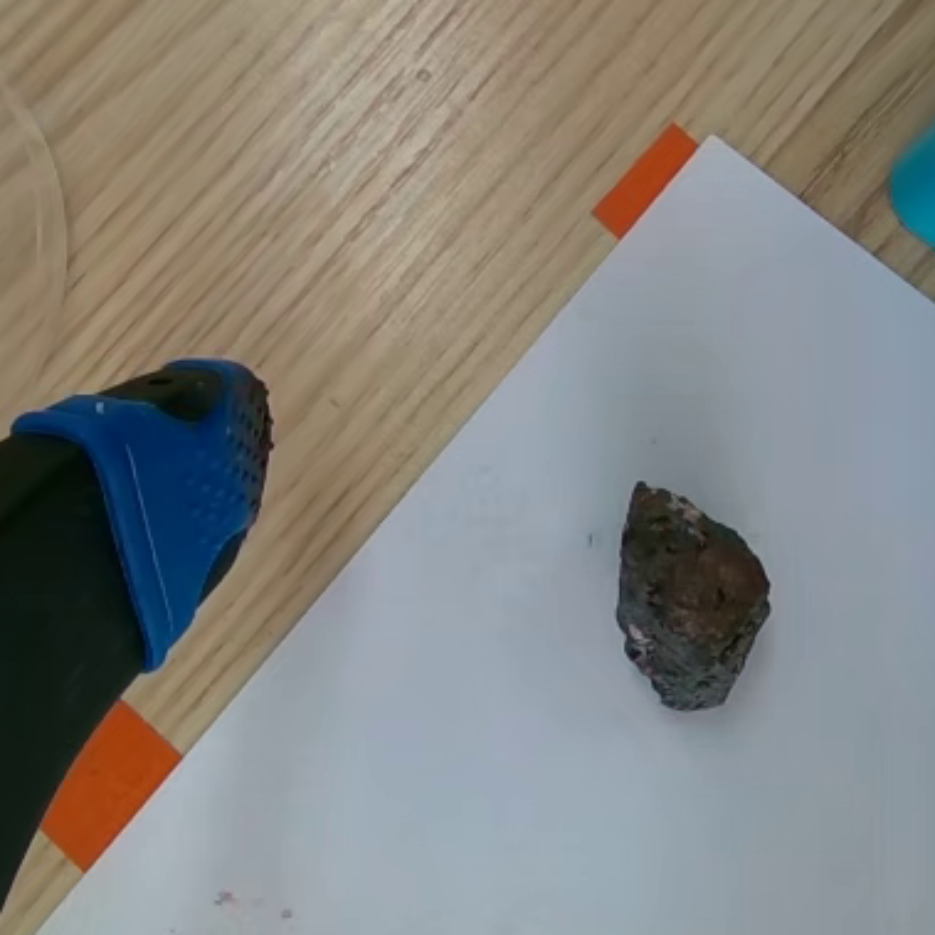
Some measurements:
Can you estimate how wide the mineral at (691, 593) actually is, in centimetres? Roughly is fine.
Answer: 2 cm
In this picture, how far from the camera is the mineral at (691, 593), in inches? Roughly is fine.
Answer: 5 in
